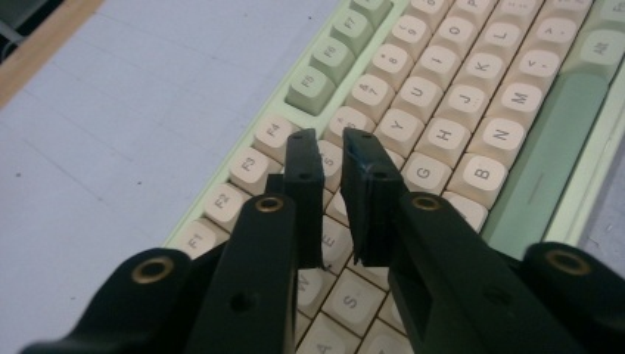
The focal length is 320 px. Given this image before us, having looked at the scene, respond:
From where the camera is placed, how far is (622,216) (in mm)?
131

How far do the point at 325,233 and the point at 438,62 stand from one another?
0.302 ft

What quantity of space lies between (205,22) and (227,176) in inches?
6.42

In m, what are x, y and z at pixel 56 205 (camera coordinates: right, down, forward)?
(-0.167, 0.019, 0.207)

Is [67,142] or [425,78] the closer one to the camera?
[425,78]

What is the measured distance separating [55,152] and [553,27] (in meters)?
0.31

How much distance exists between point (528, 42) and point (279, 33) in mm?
148

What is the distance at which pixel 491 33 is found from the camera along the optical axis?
14.4 centimetres

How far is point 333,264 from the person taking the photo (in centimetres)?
12.3

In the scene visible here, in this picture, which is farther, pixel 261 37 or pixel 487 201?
pixel 261 37

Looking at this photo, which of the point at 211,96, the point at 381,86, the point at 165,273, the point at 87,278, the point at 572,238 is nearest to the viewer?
the point at 165,273

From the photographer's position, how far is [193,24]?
246 mm

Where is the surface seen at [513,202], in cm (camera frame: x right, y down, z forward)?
(7.4, 1.0, 11.6)

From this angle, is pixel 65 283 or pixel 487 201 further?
pixel 65 283

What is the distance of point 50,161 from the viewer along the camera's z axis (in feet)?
0.74

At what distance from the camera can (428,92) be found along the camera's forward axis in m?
0.14

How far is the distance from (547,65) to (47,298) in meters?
0.28

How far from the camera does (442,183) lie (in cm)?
12.7

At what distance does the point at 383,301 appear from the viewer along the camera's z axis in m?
0.12

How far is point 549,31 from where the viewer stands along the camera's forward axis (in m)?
0.14

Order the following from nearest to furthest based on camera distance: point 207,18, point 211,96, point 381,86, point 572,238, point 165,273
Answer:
1. point 165,273
2. point 572,238
3. point 381,86
4. point 211,96
5. point 207,18

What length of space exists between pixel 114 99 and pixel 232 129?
10.6 centimetres

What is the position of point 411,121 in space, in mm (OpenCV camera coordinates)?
(43, -23, 136)
